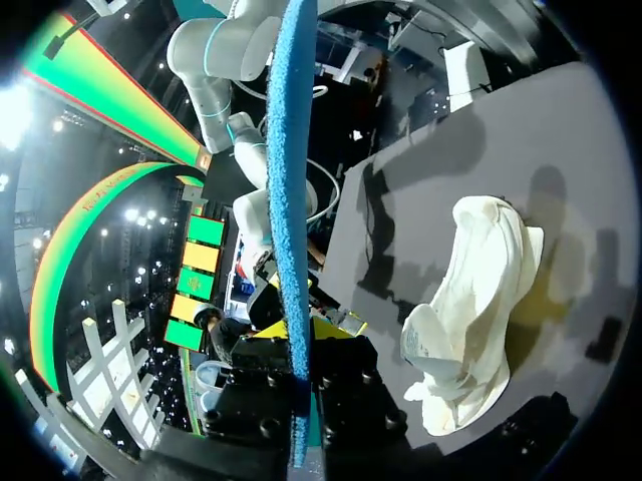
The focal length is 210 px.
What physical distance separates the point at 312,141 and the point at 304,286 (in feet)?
8.27

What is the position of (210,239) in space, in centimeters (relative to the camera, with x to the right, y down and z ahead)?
(-345.9, 5.3, 664.9)

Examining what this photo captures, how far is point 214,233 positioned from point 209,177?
17.034 feet

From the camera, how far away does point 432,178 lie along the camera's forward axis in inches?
14.07

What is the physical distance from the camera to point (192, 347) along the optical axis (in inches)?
221.02

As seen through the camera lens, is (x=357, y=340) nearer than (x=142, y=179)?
Yes

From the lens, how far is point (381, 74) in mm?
2523

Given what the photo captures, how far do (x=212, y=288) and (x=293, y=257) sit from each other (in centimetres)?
762.2

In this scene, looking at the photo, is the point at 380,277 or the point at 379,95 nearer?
the point at 380,277

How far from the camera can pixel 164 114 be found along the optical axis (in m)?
3.66

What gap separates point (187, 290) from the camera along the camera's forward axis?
6408 millimetres

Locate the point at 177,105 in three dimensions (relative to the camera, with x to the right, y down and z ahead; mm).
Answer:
(-4029, -3968, 4452)

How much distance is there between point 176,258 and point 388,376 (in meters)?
7.88

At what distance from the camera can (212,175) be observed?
2023 millimetres

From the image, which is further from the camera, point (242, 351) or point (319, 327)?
point (319, 327)

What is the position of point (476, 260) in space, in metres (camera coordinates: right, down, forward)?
(0.170, 0.022, 0.170)

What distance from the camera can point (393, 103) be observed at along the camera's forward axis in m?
2.14

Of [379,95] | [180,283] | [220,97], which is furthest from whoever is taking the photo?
[180,283]

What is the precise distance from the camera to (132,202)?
12.480ft

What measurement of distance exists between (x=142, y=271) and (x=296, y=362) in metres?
7.23

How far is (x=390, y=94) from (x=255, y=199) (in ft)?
9.48

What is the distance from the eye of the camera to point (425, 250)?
34.8cm

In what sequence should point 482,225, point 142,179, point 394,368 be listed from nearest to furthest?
1. point 482,225
2. point 394,368
3. point 142,179
